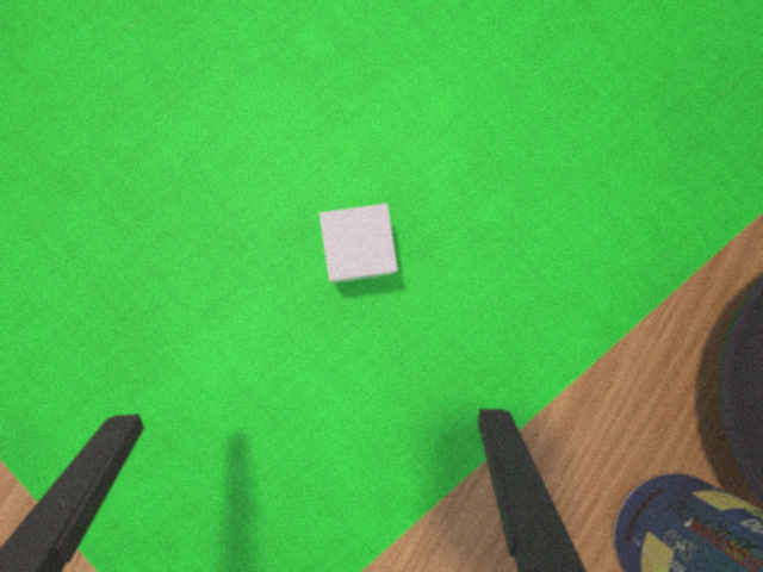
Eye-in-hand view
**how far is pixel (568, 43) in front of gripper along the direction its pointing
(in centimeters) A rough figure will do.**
around 14 cm

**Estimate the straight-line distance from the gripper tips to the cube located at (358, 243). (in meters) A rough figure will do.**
around 0.07 m

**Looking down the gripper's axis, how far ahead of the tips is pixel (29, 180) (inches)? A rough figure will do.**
around 4 in

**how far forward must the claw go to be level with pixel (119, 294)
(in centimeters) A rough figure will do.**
around 8 cm

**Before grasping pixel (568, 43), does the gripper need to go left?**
nope

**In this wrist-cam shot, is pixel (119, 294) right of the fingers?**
nope

